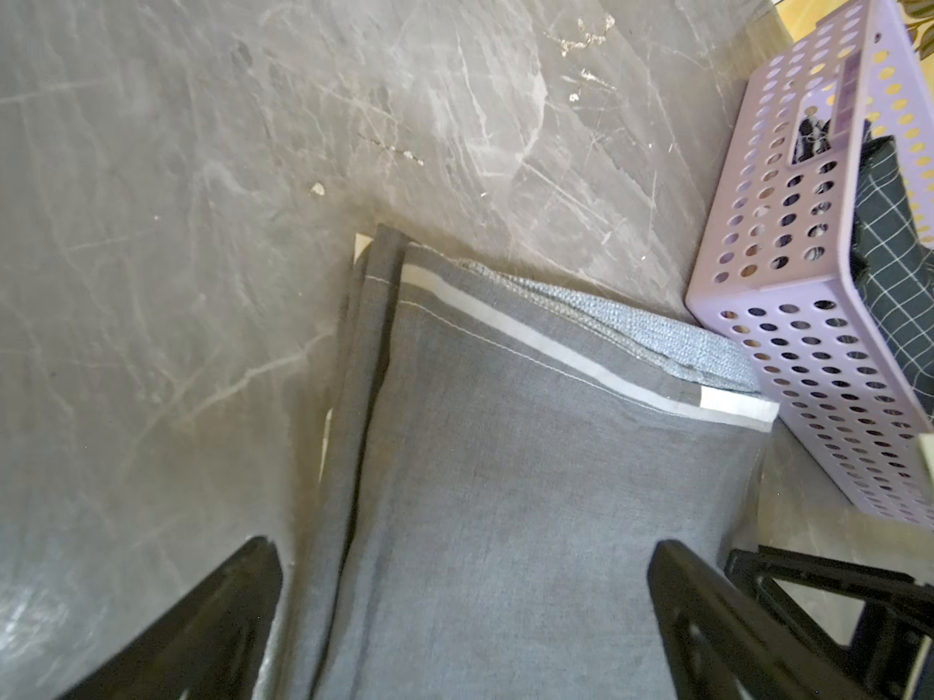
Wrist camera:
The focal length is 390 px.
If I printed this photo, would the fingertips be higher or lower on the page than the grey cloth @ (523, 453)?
Lower

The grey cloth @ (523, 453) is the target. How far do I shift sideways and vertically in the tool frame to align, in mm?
27 mm right / 24 mm down

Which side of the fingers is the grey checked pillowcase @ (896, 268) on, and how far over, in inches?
12.5 in right

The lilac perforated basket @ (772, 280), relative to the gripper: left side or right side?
Right

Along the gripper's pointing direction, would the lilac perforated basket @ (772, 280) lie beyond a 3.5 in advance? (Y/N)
Y

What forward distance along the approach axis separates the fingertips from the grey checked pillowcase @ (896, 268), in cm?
21.1 cm

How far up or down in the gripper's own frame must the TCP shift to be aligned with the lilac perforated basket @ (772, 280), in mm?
21 mm up

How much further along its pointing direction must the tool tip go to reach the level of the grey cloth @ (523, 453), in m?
0.062 m

